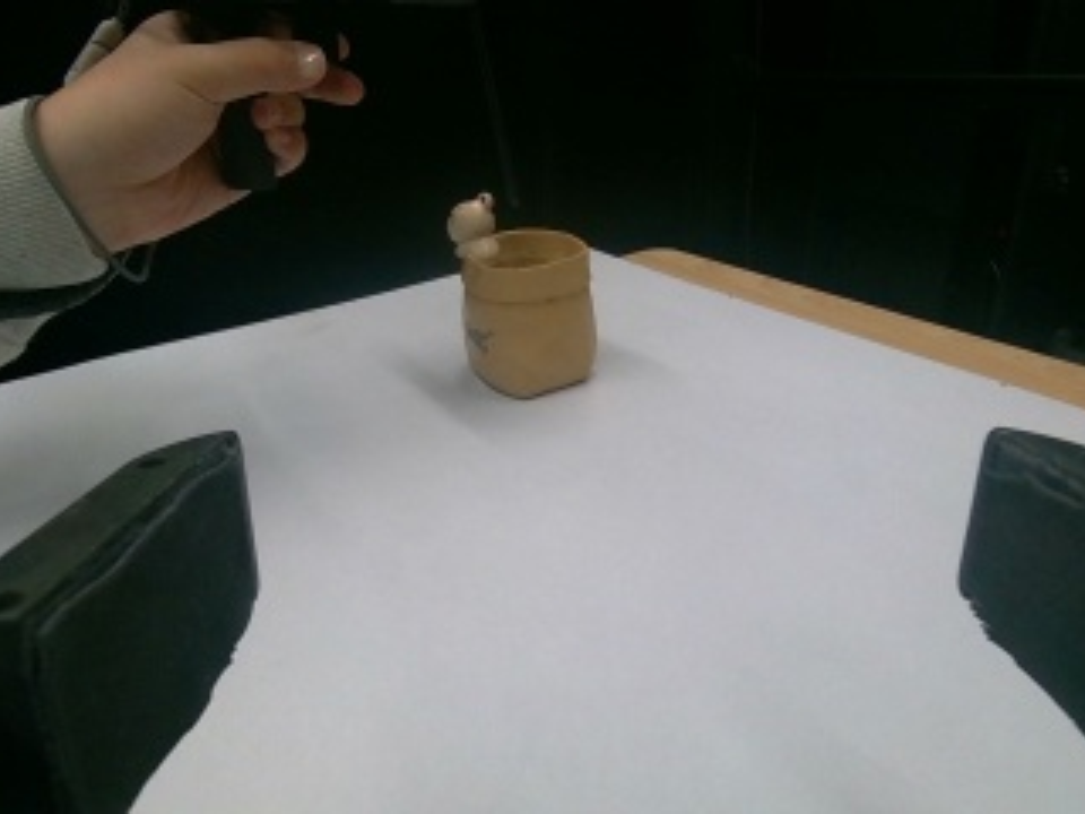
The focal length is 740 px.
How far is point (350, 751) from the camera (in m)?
0.22
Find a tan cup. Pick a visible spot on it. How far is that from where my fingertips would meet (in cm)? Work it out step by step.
Where the fingertips would meet: pixel (596, 449), depth ≈ 11.2 cm
Tan cup: pixel (530, 340), depth ≈ 40.4 cm
Ahead = object depth - fingertip depth = 40.4 - 11.2 = 29.2 cm
Right of the fingertips ≈ -1.3 cm
Down from the fingertips ≈ -4.2 cm
Distance = sqrt(ahead^2 + right^2 + down^2) = sqrt(29.2^2 + (-1.3)^2 + (-4.2)^2) = 29.5 cm
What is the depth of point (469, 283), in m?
0.41
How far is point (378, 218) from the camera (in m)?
1.12
